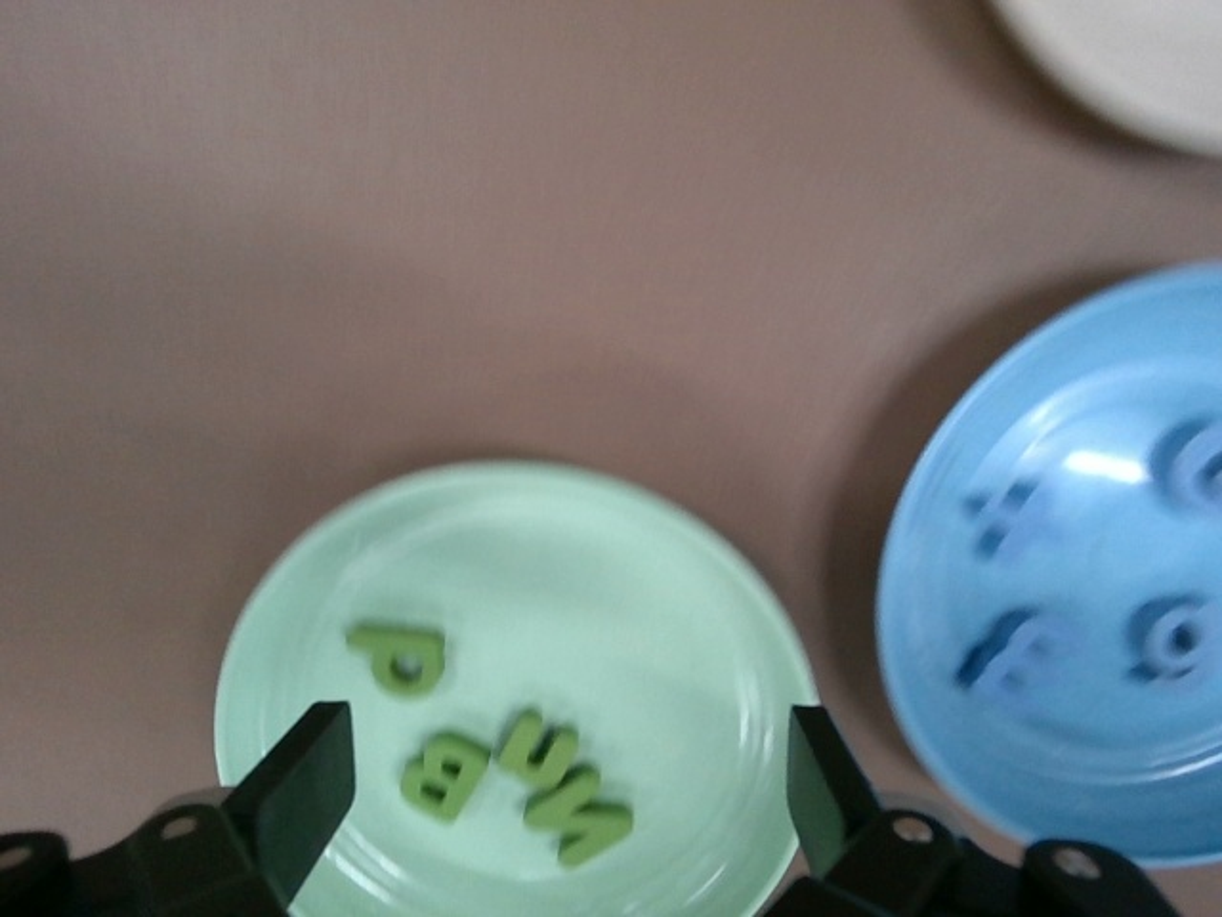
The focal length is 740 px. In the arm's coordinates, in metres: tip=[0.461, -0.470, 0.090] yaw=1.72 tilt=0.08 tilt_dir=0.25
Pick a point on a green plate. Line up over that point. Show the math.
Green plate: pixel (592, 606)
Spot straight below the gripper: (585, 603)
Gap right in the image ≈ 0.003 m
Gap up in the image ≈ -0.001 m
Image right, in the arm's axes = (cos(yaw), sin(yaw)) = (cos(1.72), sin(1.72)) = (-0.149, 0.989)
Image up, in the arm's axes = (-sin(yaw), cos(yaw)) = (-0.989, -0.149)
Move = gap right × image right + gap up × image up = 0.003 × (-0.149, 0.989) + (-0.001) × (-0.989, -0.149) = (0.001, 0.003) m
New position = tip + move = (0.461, -0.470) + (0.001, 0.003) = (0.462, -0.467) m
Length of the move = √(0.001² + 0.003²) = 0.003 m
Lined up before the move (within 0.02 m)? 0.003 < 0.02, so yes
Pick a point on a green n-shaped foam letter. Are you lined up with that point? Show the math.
Green n-shaped foam letter: pixel (592, 826)
Spot straight below the gripper: (585, 603)
Gap right in the image ≈ 0.001 m
Gap up in the image ≈ -0.083 m
Image right, in the arm's axes = (cos(yaw), sin(yaw)) = (cos(1.72), sin(1.72)) = (-0.149, 0.989)
Image up, in the arm's axes = (-sin(yaw), cos(yaw)) = (-0.989, -0.149)
Move = gap right × image right + gap up × image up = 0.001 × (-0.149, 0.989) + (-0.083) × (-0.989, -0.149) = (0.082, 0.013) m
New position = tip + move = (0.461, -0.470) + (0.082, 0.013) = (0.543, -0.457) m
Length of the move = √(0.082² + 0.013²) = 0.083 m
Lined up (within 0.02 m)? 0.083 ≥ 0.02, so no
